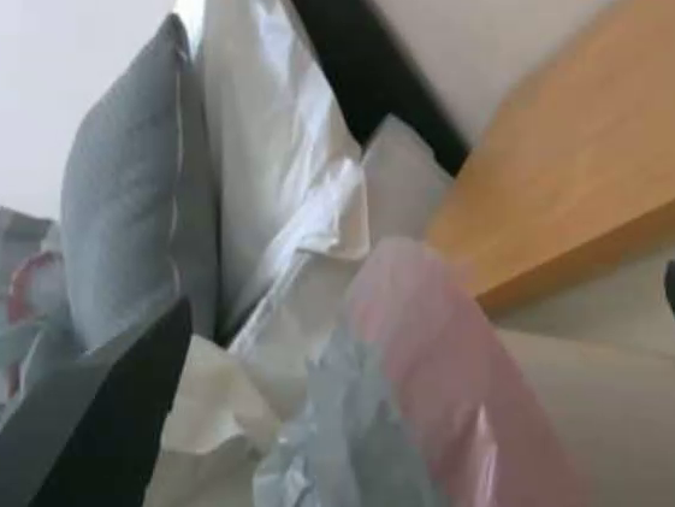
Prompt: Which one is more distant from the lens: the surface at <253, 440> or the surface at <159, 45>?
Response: surface at <159, 45>

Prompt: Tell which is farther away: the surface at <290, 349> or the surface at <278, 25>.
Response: surface at <278, 25>

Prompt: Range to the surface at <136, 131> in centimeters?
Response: 72.2

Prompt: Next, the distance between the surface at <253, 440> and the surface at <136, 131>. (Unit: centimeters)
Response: 36.0

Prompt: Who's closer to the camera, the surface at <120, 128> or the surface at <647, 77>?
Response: surface at <647, 77>

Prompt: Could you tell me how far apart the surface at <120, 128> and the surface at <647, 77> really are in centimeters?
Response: 59.1

